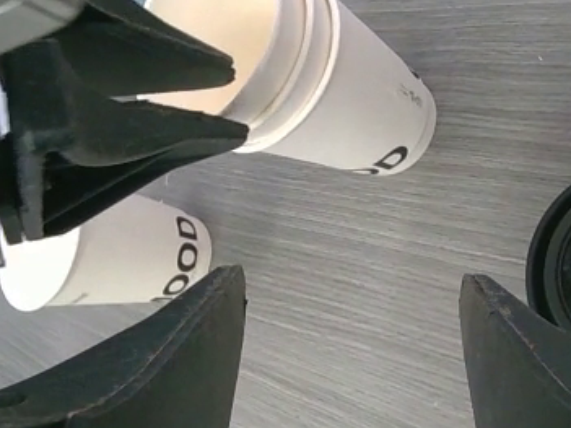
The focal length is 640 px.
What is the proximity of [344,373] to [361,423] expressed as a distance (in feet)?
0.096

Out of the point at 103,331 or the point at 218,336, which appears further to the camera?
the point at 103,331

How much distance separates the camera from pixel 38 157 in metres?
0.143

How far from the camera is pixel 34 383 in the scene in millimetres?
87

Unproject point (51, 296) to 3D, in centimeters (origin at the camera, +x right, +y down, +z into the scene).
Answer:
(-12.9, 4.6, 37.1)

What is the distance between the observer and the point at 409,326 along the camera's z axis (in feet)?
1.105

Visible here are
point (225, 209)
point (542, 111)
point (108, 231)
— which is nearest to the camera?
point (542, 111)

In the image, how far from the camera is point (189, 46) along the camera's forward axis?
21.4 centimetres

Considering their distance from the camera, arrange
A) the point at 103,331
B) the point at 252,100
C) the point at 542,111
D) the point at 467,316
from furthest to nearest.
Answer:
the point at 103,331, the point at 542,111, the point at 252,100, the point at 467,316

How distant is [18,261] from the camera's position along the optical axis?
1.325 ft

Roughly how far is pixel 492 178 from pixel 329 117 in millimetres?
99

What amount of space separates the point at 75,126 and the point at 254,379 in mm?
291

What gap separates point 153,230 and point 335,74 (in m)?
0.192

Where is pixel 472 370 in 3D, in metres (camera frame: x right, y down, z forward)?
(0.040, 0.033, 0.131)

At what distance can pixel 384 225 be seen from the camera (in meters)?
0.359

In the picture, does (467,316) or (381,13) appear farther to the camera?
(381,13)

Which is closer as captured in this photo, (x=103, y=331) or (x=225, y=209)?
(x=225, y=209)

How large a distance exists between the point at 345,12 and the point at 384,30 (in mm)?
115

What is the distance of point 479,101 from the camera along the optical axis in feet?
1.090

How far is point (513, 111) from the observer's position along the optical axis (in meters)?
0.318

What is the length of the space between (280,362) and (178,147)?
21.2 centimetres

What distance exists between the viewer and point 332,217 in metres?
0.385

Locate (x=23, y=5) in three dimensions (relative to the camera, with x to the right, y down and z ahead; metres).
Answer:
(-0.038, -0.030, 0.097)
